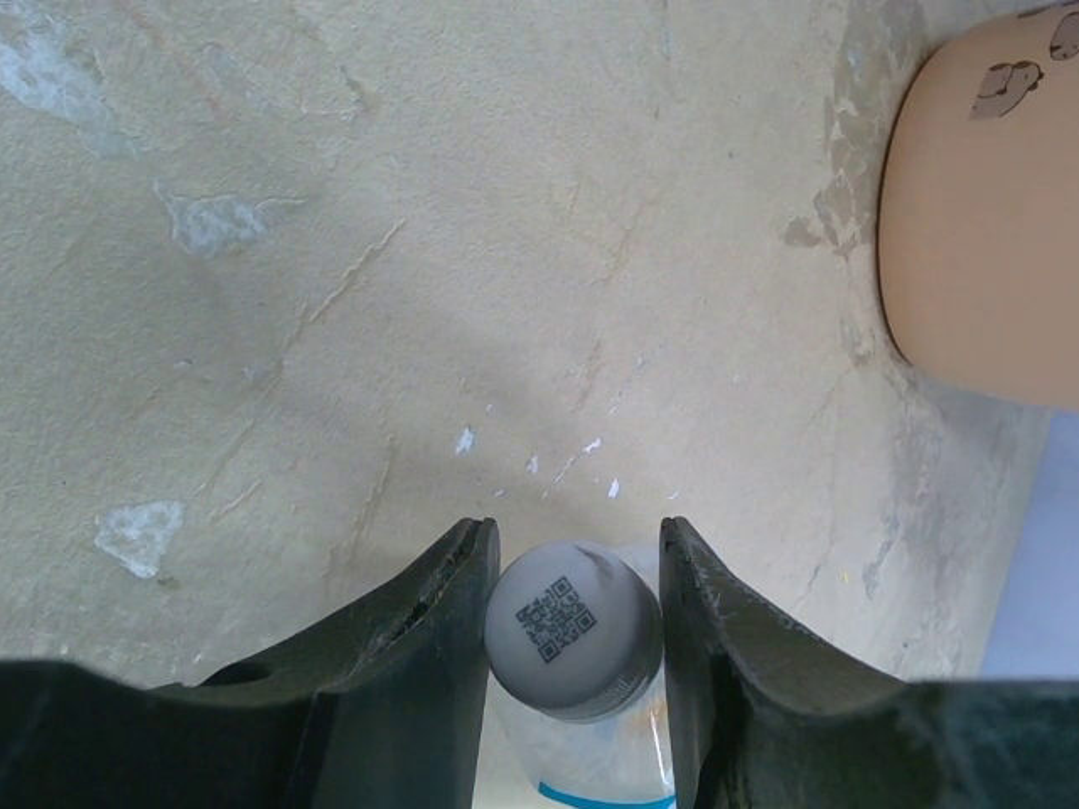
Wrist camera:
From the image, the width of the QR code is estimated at 10 millimetres.
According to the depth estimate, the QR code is 123 millimetres from the camera.
